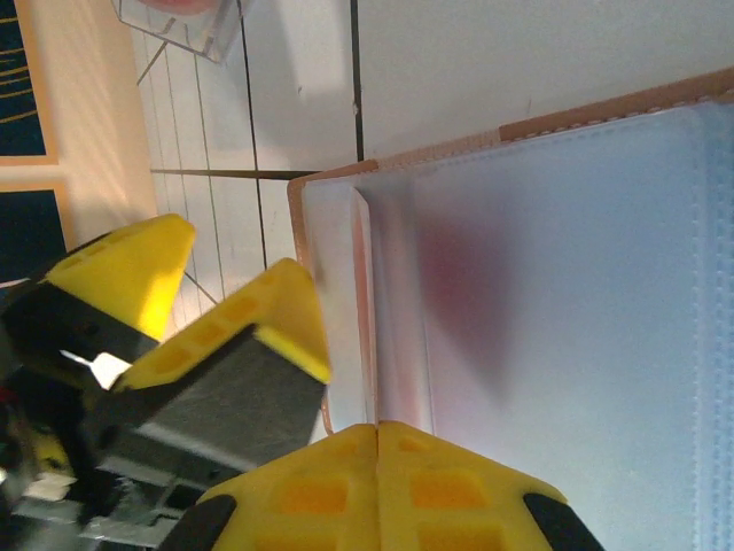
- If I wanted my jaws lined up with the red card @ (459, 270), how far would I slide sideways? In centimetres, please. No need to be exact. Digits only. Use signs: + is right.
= +2
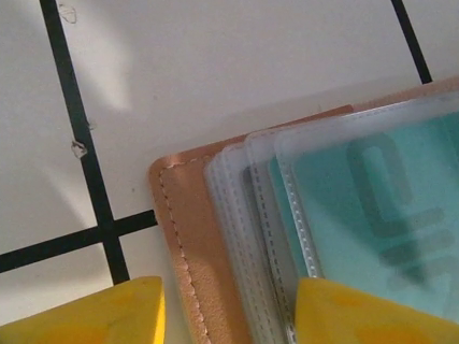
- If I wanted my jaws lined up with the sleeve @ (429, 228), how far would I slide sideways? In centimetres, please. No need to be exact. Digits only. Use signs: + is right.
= +5
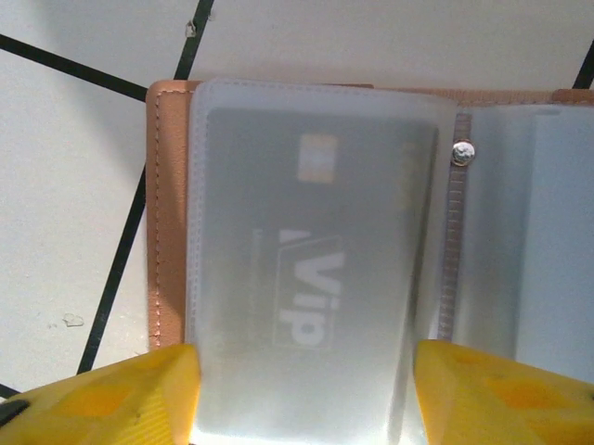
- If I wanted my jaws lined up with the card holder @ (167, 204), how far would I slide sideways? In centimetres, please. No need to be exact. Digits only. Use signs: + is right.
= -4
